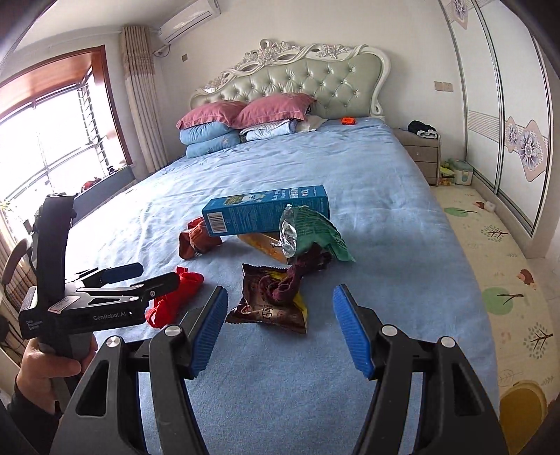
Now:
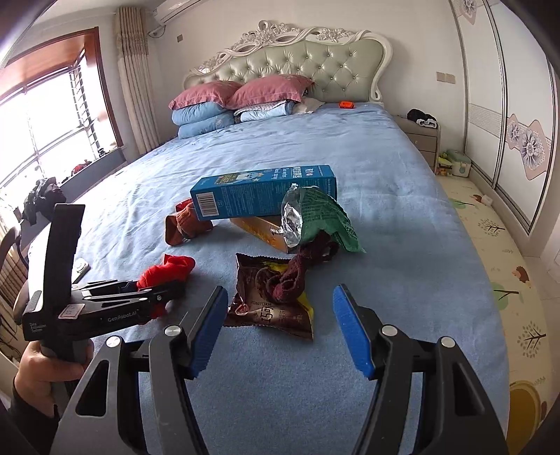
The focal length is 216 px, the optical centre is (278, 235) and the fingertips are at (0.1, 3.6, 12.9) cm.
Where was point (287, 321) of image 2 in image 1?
[284, 319]
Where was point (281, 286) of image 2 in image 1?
[278, 289]
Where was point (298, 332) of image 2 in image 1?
[294, 328]
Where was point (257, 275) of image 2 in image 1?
[260, 282]
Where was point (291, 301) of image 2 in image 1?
[287, 302]
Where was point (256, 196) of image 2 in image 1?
[259, 215]
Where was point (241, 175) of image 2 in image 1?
[245, 196]
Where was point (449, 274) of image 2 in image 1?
[436, 278]
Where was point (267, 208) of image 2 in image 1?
[269, 225]
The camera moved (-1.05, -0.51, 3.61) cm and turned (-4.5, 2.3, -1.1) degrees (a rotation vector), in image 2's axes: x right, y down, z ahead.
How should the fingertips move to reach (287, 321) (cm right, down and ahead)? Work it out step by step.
Match in image 1: (284, 319)
Lens distortion: small
With the camera's turn undone = (284, 319) rotated by (4.5, -2.3, 1.1) degrees = (274, 300)
Shift in y = 300 - 321 = -21 px
Pixels from centre = 300 - 235 = 65 px
Depth = (focal length · move down - pixels from centre · move ahead) / shift = (216 · (-0.51) - 65 · 3.61) / (-21) = (-110.16 - 234.65) / (-21) = -344.81 / (-21) = 16.4 cm
Right of the camera ≈ 0.7 cm
Down from the camera ≈ 6.9 cm
Offset = (right, down, depth) - fingertips = (0.7, 6.9, 16.4) - (0.1, 3.6, 12.9) = (0.6, 3.3, 3.5) cm
Between the fingers? no
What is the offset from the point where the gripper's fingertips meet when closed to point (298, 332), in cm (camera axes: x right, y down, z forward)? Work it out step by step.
Match in image 1: (294, 328)
Lens distortion: small
With the camera's turn undone = (294, 328) rotated by (4.5, -2.3, 1.1) degrees = (283, 309)
Shift in y = 309 - 332 = -23 px
Pixels from centre = 309 - 235 = 74 px
Depth = (focal length · move down - pixels from centre · move ahead) / shift = (216 · (-0.51) - 74 · 3.61) / (-23) = (-110.16 - 267.14) / (-23) = -377.3 / (-23) = 16.4 cm
Right of the camera ≈ 1.6 cm
Down from the camera ≈ 8.0 cm
Offset = (right, down, depth) - fingertips = (1.6, 8.0, 16.4) - (0.1, 3.6, 12.9) = (1.5, 4.4, 3.5) cm
Between the fingers? no
